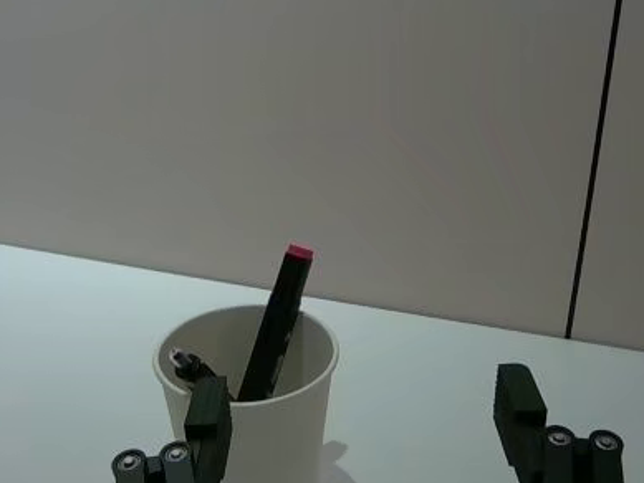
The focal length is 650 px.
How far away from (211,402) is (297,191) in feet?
1.385

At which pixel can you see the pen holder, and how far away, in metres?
[247, 444], 0.307 metres

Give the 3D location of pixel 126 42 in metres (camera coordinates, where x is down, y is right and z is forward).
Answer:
(-0.173, -0.169, 0.560)

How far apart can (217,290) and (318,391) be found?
316 millimetres

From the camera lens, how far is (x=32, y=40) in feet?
1.926

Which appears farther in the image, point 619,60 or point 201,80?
point 201,80

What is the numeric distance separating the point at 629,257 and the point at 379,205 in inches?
7.96

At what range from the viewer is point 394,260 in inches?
22.39

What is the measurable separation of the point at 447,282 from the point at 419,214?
0.066 m

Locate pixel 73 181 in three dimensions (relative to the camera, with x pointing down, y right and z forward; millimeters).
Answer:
(-60, -242, 641)

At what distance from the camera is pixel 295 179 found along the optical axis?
56.6 cm

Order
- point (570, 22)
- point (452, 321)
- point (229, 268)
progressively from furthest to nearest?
1. point (229, 268)
2. point (452, 321)
3. point (570, 22)

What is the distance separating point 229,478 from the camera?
0.315 meters

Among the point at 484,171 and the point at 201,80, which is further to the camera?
the point at 201,80

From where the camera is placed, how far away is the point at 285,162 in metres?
0.562

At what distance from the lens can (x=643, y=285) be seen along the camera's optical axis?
1.661ft

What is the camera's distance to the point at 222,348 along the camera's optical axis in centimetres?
36.5

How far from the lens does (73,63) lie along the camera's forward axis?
58.4 centimetres
